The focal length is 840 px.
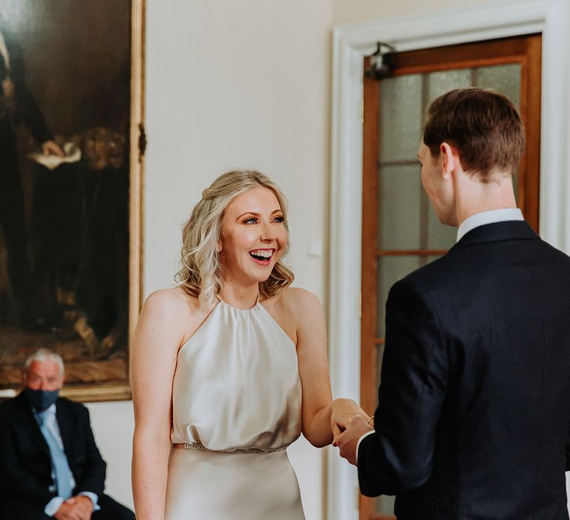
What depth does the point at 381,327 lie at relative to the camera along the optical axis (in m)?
5.41

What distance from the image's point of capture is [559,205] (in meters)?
4.66

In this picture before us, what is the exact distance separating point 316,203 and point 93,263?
1922 millimetres

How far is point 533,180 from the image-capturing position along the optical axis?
483 cm

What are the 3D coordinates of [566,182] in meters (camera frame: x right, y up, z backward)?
(1.56, 0.43, -4.63)

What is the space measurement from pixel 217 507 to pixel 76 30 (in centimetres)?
247

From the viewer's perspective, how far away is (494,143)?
1864 millimetres

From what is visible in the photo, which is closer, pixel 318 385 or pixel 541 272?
pixel 541 272

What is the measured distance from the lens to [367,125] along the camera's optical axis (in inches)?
214

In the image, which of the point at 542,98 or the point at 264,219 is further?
the point at 542,98

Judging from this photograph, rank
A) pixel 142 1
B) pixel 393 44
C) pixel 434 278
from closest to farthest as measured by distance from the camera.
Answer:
pixel 434 278
pixel 142 1
pixel 393 44

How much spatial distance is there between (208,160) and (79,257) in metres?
1.07

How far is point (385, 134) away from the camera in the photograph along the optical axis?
542cm

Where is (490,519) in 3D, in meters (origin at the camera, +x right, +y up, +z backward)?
(0.45, -0.57, -1.84)

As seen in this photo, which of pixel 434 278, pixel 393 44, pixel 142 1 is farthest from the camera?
pixel 393 44

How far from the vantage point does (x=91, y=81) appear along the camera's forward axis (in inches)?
158

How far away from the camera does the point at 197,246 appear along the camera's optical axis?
2.53m

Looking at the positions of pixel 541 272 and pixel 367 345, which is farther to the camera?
pixel 367 345

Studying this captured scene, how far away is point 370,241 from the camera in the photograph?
5.41 meters

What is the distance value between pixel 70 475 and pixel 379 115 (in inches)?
119

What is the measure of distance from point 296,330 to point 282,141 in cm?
280

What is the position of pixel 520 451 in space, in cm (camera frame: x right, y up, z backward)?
(53, -43, -187)

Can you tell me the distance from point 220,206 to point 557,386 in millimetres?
1112
